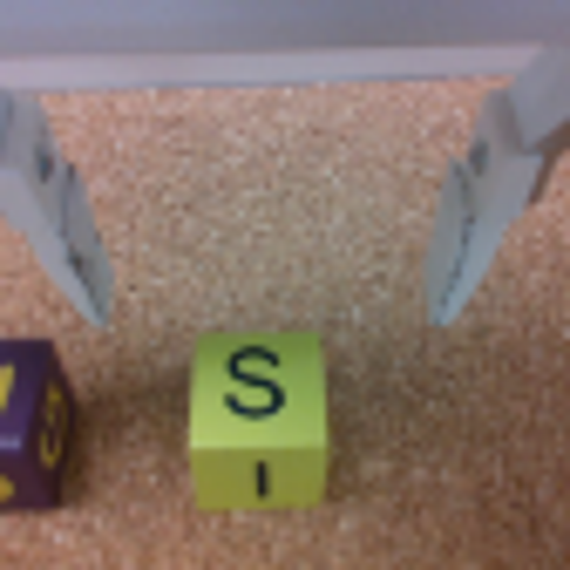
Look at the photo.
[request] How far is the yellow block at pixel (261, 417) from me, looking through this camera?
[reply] ~0.17 m
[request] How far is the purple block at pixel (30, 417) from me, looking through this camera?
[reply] ~0.17 m
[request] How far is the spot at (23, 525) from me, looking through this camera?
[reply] ~0.19 m
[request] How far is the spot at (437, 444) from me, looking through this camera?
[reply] ~0.21 m
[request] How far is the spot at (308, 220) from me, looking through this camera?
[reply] ~0.27 m
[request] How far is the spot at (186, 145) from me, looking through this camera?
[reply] ~0.29 m
